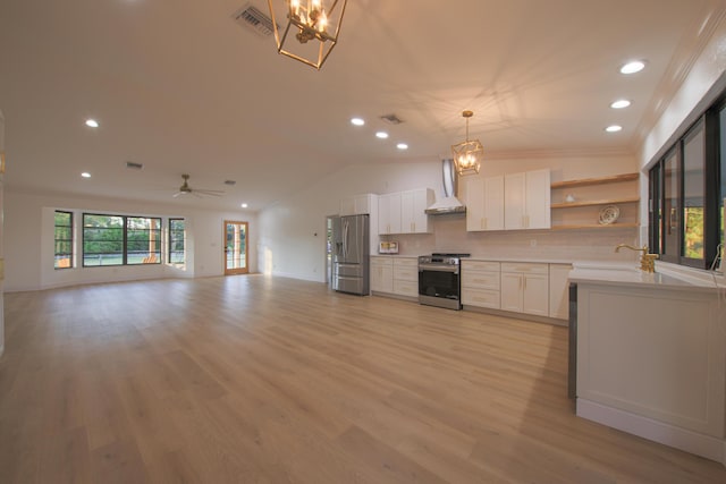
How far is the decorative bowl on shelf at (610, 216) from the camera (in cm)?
393.5
